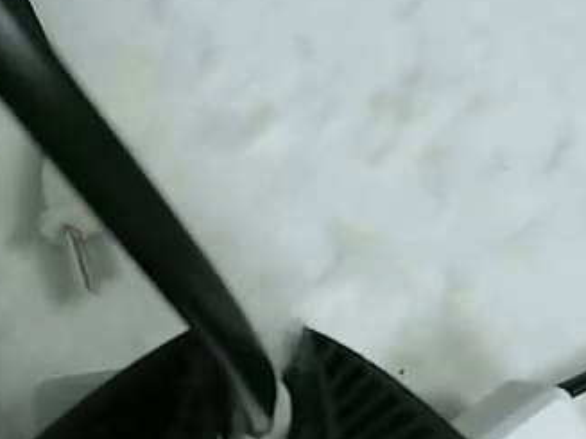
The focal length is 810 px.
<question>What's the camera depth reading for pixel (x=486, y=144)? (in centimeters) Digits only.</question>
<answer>20.2</answer>
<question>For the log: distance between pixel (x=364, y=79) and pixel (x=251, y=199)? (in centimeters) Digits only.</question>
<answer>4.3</answer>
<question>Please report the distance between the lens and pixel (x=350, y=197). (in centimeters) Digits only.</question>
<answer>19.4</answer>
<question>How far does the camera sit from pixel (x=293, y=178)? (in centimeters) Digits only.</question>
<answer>19.5</answer>
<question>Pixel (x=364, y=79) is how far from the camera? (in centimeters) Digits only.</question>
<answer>20.5</answer>
